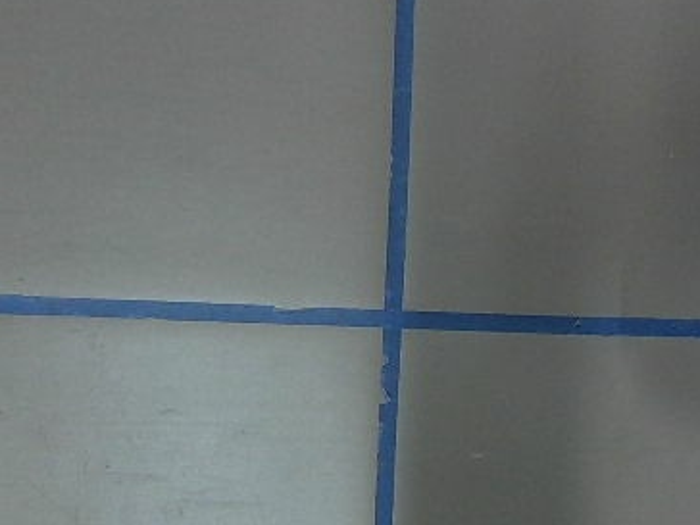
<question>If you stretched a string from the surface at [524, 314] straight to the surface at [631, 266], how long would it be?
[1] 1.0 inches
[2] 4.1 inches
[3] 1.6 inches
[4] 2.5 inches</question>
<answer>4</answer>
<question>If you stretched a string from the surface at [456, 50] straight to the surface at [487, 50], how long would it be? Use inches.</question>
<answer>0.6 inches</answer>
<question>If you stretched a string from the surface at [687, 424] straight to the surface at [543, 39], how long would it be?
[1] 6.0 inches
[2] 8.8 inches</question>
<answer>2</answer>
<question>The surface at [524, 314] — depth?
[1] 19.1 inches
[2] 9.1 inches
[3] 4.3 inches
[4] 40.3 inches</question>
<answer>1</answer>
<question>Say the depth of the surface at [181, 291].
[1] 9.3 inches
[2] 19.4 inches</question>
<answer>2</answer>
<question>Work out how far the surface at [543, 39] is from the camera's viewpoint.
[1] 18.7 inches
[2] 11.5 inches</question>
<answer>1</answer>
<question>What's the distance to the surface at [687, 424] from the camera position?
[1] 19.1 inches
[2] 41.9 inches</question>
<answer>1</answer>
